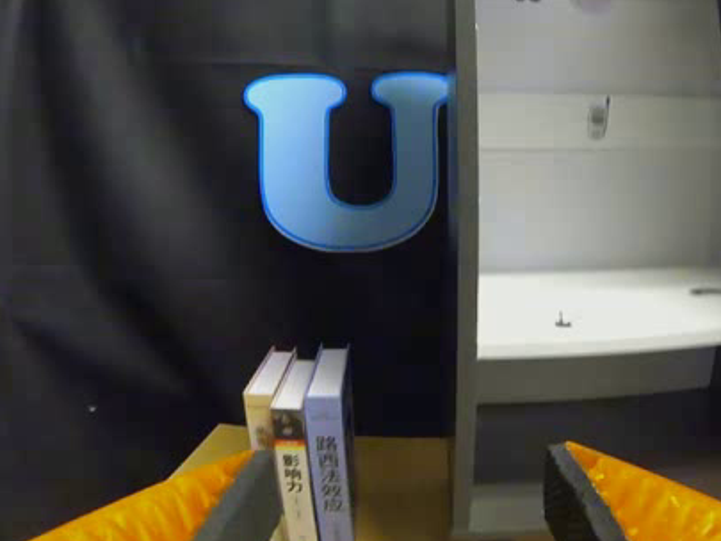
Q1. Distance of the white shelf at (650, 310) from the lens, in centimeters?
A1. 47.9 centimeters from the camera.

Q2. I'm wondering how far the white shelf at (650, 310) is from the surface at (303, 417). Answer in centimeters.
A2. 34.4 centimeters

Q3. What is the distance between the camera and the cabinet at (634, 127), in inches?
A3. I'd estimate 24.5 inches.

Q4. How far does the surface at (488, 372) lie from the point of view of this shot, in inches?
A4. Approximately 27.6 inches.

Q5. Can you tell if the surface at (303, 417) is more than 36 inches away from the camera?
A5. no

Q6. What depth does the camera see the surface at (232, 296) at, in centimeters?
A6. 89.9 centimeters.

